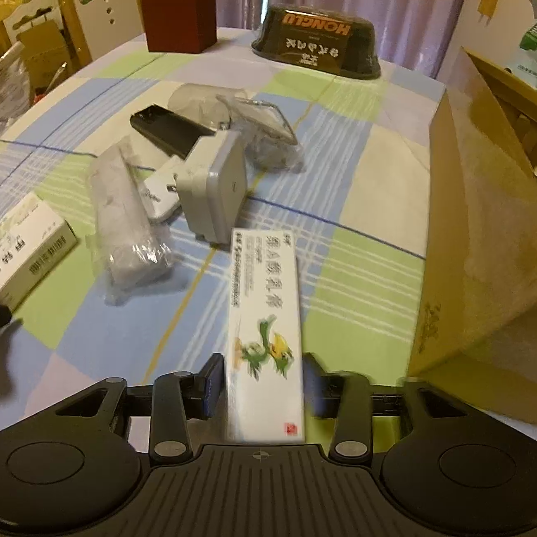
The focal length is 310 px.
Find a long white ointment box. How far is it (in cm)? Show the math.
Location: (265, 313)
Opposite edges: (227, 336), (301, 336)
Size in the image = 301 - 227 = 74 px
Real size: about 3.3 cm
Depth = focal length * real size / size in the image = 310 * 3.3 / 74 = 13.8 cm
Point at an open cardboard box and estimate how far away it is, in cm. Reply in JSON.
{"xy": [500, 247], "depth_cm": 10.5}
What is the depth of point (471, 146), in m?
0.16
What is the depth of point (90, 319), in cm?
18.2
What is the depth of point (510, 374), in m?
0.11
